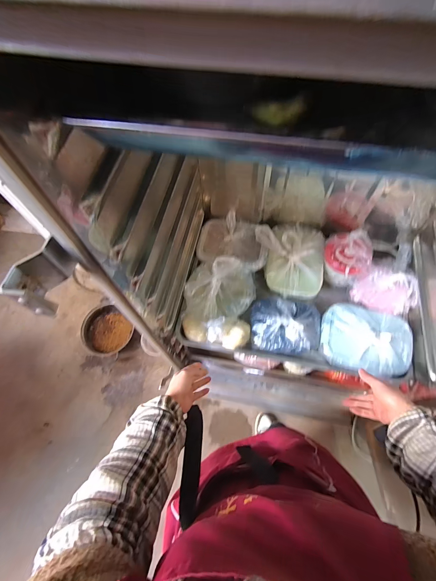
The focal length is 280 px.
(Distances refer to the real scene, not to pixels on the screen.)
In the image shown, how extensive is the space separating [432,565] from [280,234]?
67.2 centimetres

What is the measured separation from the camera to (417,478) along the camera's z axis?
0.39 m

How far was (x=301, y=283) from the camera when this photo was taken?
0.73 m

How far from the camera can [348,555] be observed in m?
0.21

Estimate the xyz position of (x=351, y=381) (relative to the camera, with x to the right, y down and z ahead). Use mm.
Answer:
(361, 244, 763)

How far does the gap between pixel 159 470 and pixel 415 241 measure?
775 mm

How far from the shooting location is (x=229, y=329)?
0.67 meters

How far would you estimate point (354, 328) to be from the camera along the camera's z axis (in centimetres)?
67.0

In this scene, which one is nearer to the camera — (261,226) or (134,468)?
(134,468)

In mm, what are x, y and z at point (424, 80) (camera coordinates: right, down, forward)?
(81, -82, 111)

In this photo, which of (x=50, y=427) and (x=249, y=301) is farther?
(x=50, y=427)

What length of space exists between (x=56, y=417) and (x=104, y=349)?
1.105 feet

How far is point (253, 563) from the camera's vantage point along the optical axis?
8.43 inches

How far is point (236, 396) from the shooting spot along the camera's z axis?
3.306 feet

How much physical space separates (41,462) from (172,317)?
3.342ft

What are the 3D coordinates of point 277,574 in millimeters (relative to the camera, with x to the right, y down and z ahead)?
(43, 207, 206)

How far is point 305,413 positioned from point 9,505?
123.2 cm

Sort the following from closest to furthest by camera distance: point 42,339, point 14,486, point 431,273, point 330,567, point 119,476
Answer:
point 330,567
point 119,476
point 431,273
point 14,486
point 42,339

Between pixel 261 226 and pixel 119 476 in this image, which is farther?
pixel 261 226

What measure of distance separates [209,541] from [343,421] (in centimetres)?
112.3

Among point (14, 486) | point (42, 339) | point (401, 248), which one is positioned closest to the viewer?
point (401, 248)

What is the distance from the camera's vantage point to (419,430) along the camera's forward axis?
42.9 cm

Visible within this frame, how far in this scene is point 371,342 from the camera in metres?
0.66
